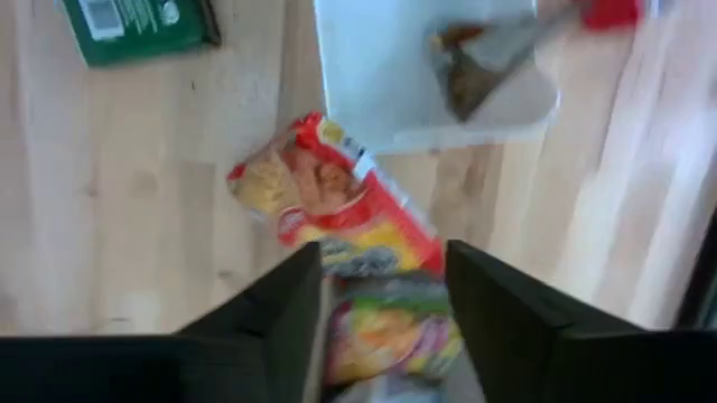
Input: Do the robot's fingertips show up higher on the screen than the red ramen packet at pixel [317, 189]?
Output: No.
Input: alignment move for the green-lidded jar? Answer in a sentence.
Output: Translate 15.5 centimetres left and 7.6 centimetres up.
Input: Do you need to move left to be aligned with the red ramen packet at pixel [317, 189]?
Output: Yes
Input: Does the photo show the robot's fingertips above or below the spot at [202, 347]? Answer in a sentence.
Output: The robot's fingertips appear above the spot at [202, 347] in the photo.
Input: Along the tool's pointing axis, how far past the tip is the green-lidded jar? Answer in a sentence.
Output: It's 15.3 centimetres.
